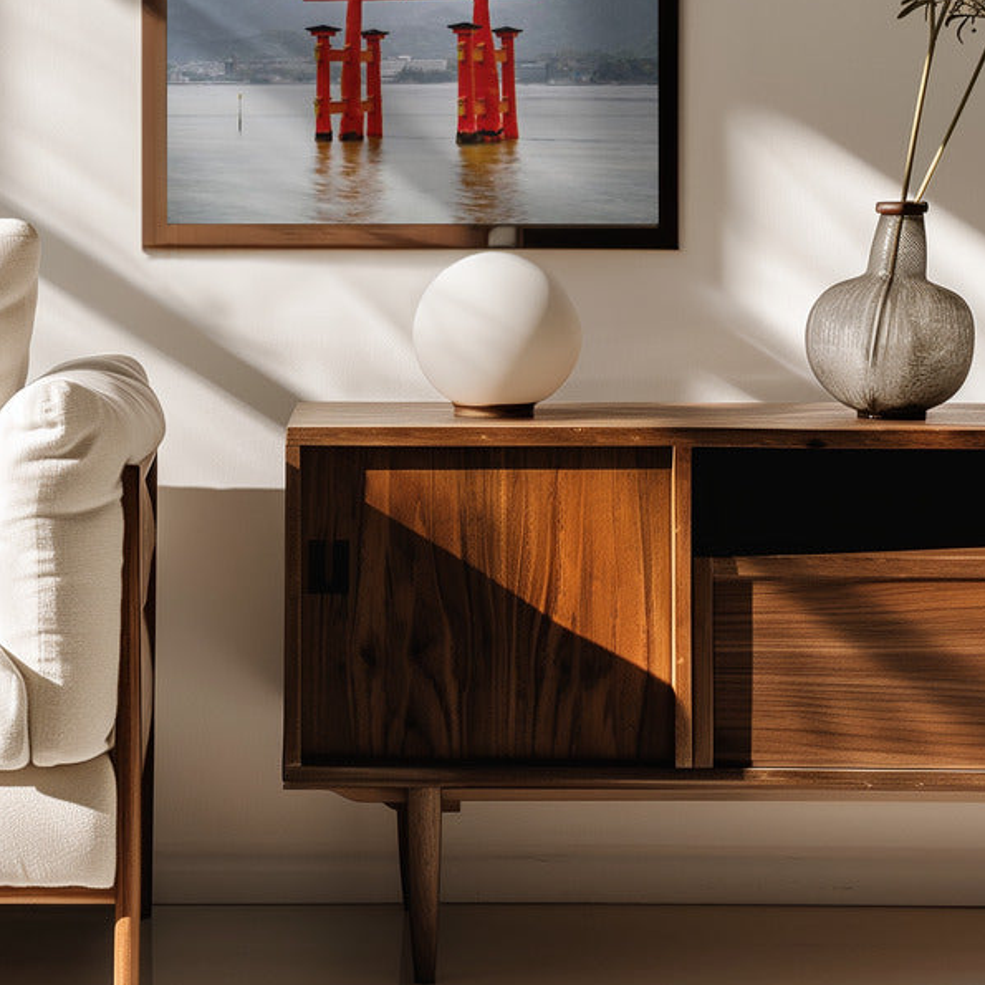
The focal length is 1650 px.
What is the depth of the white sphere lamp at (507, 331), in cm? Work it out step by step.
Edges: (412, 331), (580, 331)
True size ≈ 22.1 cm
Size in pixels = 580 - 412 = 168 px
Depth = focal length * true size / size in pixels = 1650 * 22.1 / 168 = 217.1 cm
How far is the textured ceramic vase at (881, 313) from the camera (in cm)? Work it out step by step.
Edges: (889, 201), (889, 418)
True size ≈ 28.4 cm
Size in pixels = 418 - 201 = 217 px
Depth = focal length * true size / size in pixels = 1650 * 28.4 / 217 = 215.9 cm
